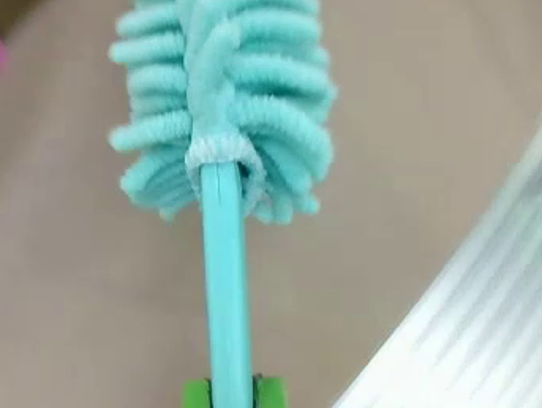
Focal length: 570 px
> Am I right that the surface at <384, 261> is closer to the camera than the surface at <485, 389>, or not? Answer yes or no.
Yes
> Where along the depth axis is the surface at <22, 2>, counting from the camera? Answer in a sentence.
In camera coordinates, the surface at <22, 2> has a depth of 460 millimetres.
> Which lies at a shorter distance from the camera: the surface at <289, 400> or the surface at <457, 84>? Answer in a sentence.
Comparing the surface at <289, 400> and the surface at <457, 84>, the smaller distance from the camera belongs to the surface at <289, 400>.
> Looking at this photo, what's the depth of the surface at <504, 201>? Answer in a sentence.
The camera is separated from the surface at <504, 201> by 654 millimetres.
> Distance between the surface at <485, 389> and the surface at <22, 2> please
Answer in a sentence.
The Euclidean distance from the surface at <485, 389> to the surface at <22, 2> measures 633 millimetres.
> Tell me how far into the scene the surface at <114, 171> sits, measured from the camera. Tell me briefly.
The surface at <114, 171> sits 448 millimetres from the camera.
